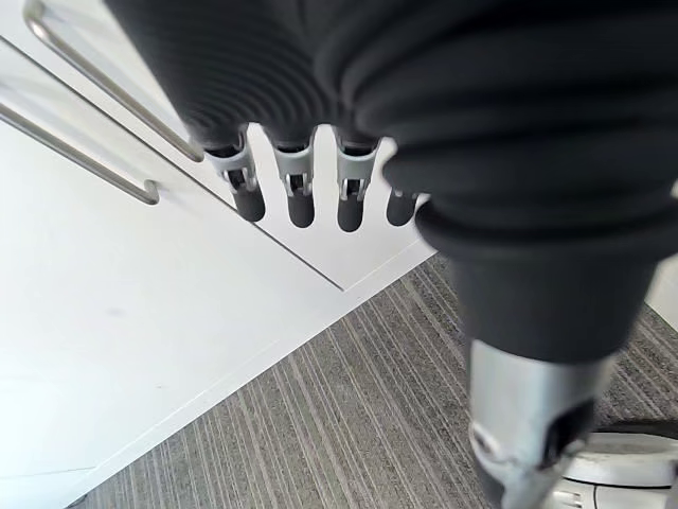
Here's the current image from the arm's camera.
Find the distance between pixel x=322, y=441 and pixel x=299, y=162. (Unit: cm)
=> around 69.0 centimeters
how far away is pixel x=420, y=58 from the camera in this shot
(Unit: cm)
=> around 4.9 centimeters
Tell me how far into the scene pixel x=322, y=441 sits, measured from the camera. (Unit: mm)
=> around 672 millimeters
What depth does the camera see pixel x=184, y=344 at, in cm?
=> around 59.4 centimeters
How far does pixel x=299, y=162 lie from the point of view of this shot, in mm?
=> around 122 millimeters
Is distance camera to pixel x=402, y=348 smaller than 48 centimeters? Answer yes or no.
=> no
